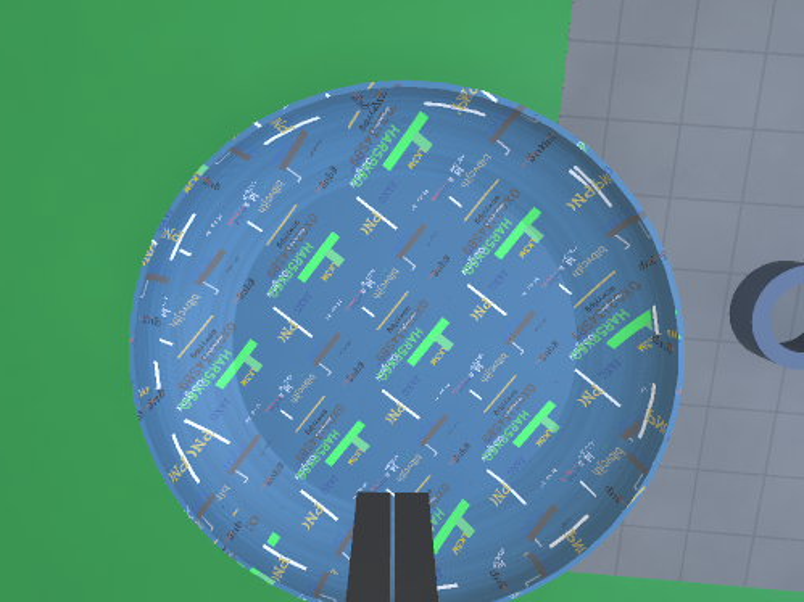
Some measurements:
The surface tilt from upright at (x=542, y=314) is 90 deg.
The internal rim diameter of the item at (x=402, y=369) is 23.8 cm.
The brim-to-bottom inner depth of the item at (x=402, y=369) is 3.1 cm.
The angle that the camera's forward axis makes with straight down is 10 deg.
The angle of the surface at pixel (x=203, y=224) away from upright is 48 deg.
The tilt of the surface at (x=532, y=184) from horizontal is 30 deg.
